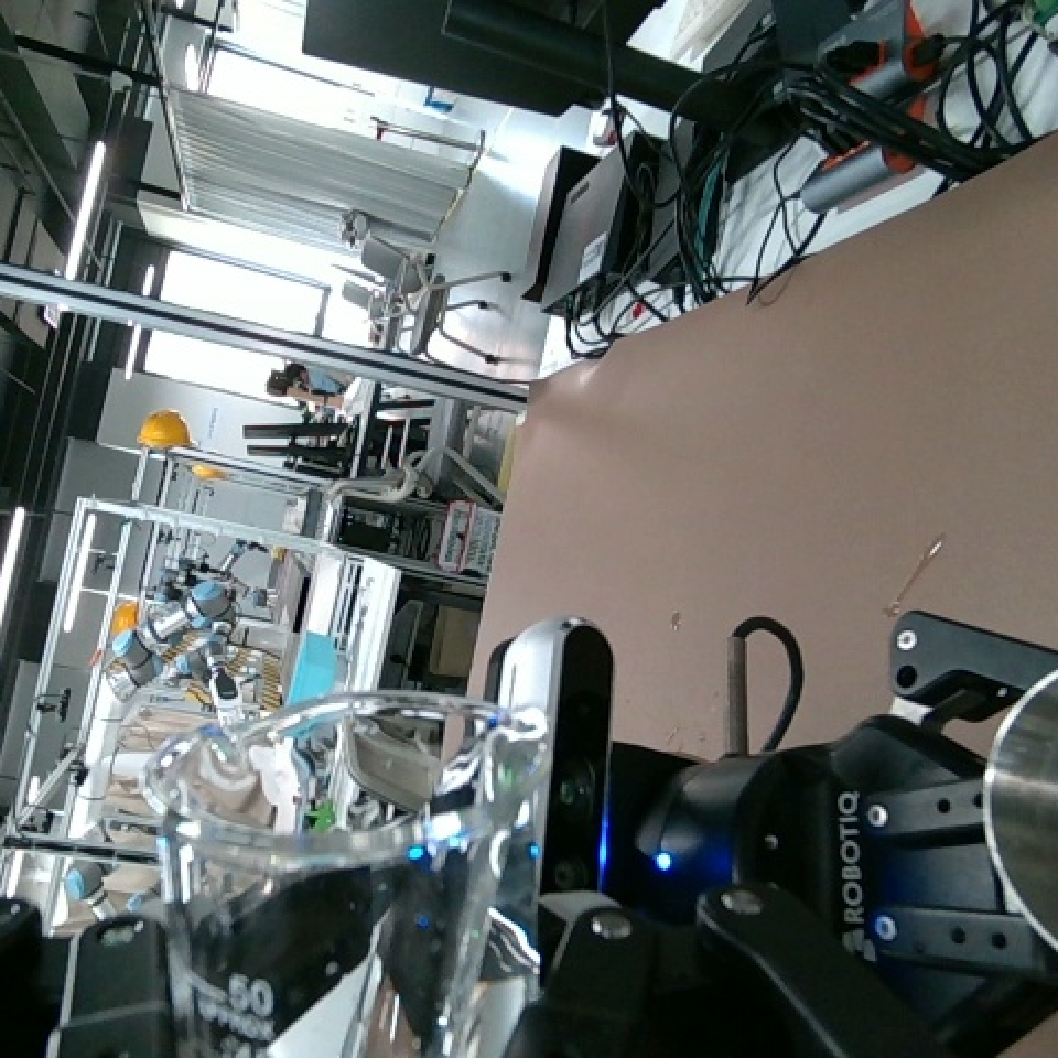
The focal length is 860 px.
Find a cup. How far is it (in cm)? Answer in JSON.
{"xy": [347, 838], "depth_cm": 10.8}
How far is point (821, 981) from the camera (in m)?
0.090
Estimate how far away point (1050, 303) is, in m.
0.461
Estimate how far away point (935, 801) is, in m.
0.213
